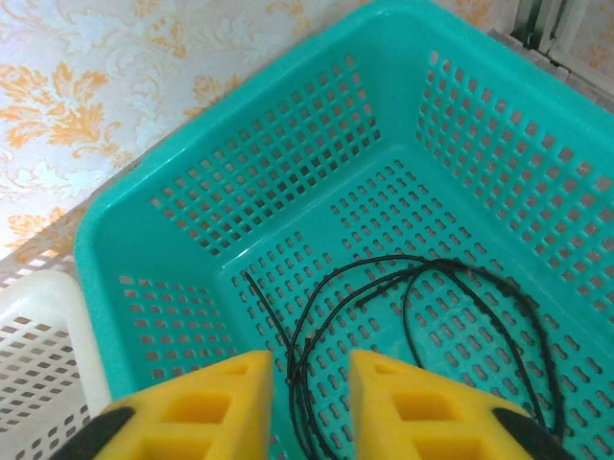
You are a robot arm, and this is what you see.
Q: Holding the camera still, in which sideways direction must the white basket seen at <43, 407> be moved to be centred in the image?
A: right
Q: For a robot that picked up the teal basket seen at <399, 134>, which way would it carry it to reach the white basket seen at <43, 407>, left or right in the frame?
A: left
